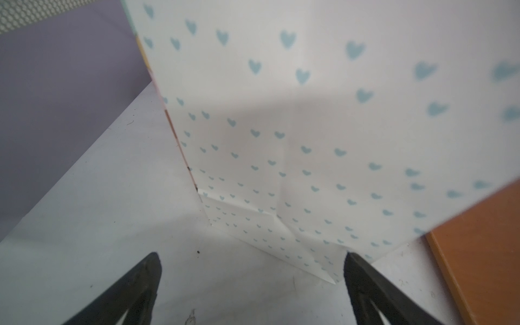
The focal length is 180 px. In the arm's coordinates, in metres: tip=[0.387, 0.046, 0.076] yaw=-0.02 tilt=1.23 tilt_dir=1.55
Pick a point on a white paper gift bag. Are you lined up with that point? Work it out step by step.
White paper gift bag: pixel (344, 111)
Where the gripper would land if lowered straight down: (254, 290)
Gap right in the picture ≈ 0.027 m
Gap up in the picture ≈ 0.016 m
Picture right, in the arm's axes = (cos(yaw), sin(yaw)) = (cos(-0.02), sin(-0.02)) = (1.000, -0.020)
Picture up, in the arm's axes = (-sin(yaw), cos(yaw)) = (0.020, 1.000)
Move = gap right × picture right + gap up × picture up = 0.027 × (1.000, -0.020) + 0.016 × (0.020, 1.000) = (0.027, 0.015) m
Goal = tip + move = (0.387, 0.046) + (0.027, 0.015) = (0.414, 0.061) m
Distance to move = √(0.027² + 0.015²) = 0.031 m
Lined up (within 0.02 m)? 0.031 ≥ 0.02, so no
